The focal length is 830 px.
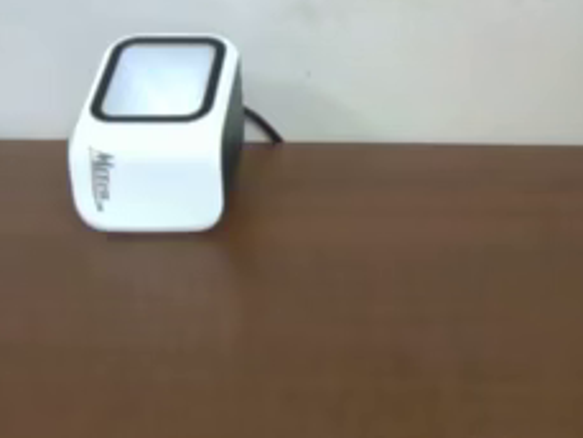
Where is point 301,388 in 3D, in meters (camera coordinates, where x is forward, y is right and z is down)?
(0.381, 0.006, 0.078)

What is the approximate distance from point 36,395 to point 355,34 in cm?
32.9

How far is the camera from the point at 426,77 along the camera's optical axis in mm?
596

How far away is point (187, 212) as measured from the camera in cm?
51.1

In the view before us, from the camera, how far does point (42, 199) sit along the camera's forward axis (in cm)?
57.7

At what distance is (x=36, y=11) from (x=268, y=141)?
184 mm

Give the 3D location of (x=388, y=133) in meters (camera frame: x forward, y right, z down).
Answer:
(0.623, 0.075, -0.064)

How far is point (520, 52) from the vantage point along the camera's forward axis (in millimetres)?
574

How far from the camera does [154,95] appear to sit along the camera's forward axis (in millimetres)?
531

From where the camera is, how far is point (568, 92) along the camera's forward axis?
0.582m

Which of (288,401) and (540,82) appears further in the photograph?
(540,82)

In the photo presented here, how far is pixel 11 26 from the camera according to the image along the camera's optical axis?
632mm

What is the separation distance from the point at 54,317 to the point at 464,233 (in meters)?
0.234

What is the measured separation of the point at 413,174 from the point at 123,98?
19.6 cm

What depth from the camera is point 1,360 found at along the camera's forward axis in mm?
420

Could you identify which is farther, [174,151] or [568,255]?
[174,151]

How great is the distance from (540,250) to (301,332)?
15.4 centimetres

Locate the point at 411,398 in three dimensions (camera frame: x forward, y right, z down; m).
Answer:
(0.367, 0.055, 0.081)

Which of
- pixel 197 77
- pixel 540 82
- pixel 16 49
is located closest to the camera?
pixel 197 77

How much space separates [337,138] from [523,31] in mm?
159

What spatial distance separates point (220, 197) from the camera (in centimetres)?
50.6

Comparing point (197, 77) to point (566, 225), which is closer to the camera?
point (566, 225)

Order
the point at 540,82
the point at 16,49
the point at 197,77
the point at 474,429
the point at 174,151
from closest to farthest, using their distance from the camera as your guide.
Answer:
the point at 474,429
the point at 174,151
the point at 197,77
the point at 540,82
the point at 16,49
